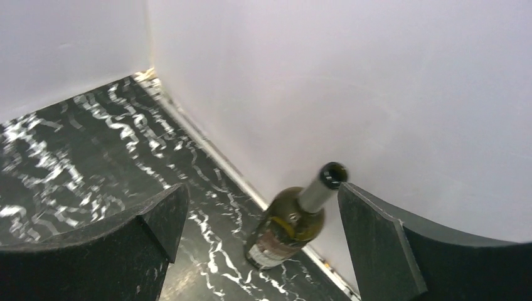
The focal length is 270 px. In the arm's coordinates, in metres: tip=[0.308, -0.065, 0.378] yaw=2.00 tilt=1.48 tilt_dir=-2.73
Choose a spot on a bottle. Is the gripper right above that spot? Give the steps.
Bottle: at (290, 225)
Spot straight below the gripper: (212, 289)
Offset right in the picture: about 0.073 m
Offset up in the picture: about 0.045 m
Picture right, in the arm's axes = (cos(yaw), sin(yaw)) = (cos(2.00), sin(2.00)) = (-0.416, 0.909)
Picture up, in the arm's axes = (-sin(yaw), cos(yaw)) = (-0.909, -0.416)
Move = offset right * picture right + offset up * picture up = 0.073 * (-0.416, 0.909) + 0.045 * (-0.909, -0.416) = (-0.071, 0.048) m
Target = tip + move = (0.308, -0.065) + (-0.071, 0.048) = (0.237, -0.017) m
Length of the move = sqrt((-0.071)^2 + 0.048^2) = 0.086 m
Lined up (within 0.02 m)? 0.086 >= 0.02, so no
